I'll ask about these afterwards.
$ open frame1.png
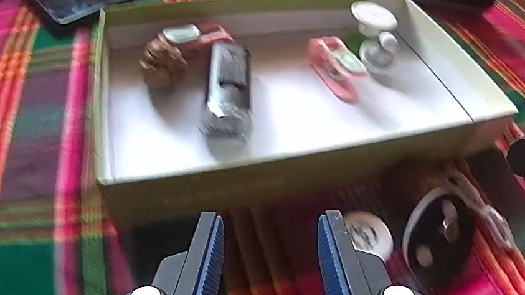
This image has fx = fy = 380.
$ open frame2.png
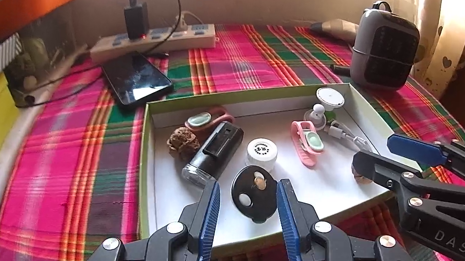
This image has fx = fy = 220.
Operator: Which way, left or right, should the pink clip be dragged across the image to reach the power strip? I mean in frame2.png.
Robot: Left
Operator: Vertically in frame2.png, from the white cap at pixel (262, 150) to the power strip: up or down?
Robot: Up
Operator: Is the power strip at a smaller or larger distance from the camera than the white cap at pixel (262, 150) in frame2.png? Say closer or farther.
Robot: Farther
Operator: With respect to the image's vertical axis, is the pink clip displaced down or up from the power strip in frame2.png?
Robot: Down
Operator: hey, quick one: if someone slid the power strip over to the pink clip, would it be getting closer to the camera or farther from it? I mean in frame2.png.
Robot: Closer
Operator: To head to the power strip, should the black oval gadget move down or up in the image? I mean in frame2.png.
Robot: Up
